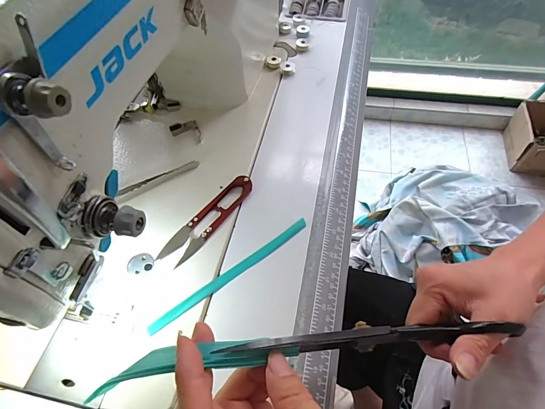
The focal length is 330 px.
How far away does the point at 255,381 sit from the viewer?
21.4cm

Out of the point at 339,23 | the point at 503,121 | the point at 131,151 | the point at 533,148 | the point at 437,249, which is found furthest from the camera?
the point at 503,121

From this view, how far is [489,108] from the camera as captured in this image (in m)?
1.38

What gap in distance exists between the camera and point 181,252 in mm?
314

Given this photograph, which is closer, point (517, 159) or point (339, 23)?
point (339, 23)

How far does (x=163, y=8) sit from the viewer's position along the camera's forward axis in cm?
21.8

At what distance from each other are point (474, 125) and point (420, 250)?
782 millimetres

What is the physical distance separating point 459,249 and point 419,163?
0.48m

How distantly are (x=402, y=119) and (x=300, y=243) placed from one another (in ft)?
4.39

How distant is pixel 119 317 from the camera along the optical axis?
285 millimetres

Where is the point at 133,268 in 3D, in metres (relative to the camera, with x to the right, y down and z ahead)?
(-0.128, 0.058, 0.310)

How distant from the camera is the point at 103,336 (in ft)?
0.91

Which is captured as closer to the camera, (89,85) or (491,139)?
(89,85)

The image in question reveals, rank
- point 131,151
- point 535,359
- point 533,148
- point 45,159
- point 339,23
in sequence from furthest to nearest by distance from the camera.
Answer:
point 533,148
point 339,23
point 131,151
point 535,359
point 45,159

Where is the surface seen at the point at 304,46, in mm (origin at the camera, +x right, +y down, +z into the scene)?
(48, -231, 485)

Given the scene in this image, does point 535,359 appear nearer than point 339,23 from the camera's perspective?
Yes

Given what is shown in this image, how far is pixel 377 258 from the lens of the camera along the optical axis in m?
1.02

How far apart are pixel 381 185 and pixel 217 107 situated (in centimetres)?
97.1

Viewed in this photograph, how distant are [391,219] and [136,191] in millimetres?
864

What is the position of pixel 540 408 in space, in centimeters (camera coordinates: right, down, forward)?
(19.8, 15.0, 24.1)

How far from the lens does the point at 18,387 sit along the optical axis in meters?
0.26

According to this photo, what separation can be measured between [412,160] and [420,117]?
23.8cm

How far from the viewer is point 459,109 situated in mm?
1398
